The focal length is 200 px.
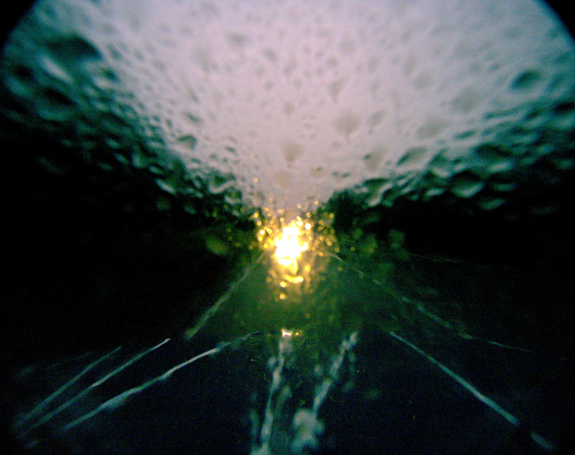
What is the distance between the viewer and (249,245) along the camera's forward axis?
690 inches

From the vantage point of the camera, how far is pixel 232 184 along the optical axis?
36.9 metres

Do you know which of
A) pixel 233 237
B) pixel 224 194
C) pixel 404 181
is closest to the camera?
pixel 233 237

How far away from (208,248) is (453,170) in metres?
27.2

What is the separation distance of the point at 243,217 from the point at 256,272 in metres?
23.5

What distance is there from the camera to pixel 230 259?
34.8ft

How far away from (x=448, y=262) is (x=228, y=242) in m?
13.6

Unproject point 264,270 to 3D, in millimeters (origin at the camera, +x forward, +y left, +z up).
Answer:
(7973, 958, -1606)

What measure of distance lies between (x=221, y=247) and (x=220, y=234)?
5.28 metres

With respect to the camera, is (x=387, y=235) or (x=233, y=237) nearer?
(x=233, y=237)

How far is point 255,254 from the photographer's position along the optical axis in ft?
43.5

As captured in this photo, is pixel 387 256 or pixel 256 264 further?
pixel 387 256

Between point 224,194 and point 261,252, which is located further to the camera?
point 224,194

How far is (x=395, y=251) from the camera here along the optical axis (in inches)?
500

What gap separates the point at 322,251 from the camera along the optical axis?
13554 millimetres

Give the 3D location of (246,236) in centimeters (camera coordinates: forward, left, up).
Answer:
(2318, 486, -77)

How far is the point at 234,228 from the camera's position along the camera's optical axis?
26.4 metres

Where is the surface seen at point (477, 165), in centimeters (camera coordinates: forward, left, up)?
(2237, -2093, 707)

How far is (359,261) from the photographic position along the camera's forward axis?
9.32m

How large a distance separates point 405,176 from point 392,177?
4.45m

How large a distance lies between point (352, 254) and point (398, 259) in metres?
2.70

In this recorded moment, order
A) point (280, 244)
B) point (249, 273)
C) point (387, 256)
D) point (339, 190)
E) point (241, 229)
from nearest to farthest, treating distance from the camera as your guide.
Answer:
point (280, 244) < point (249, 273) < point (387, 256) < point (241, 229) < point (339, 190)

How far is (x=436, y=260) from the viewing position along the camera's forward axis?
921 centimetres
